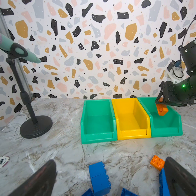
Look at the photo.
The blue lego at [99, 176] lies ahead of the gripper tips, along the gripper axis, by 10 cm.
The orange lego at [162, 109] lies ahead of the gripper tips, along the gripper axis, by 31 cm.
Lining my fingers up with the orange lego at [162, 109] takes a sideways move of 21 cm to the right.
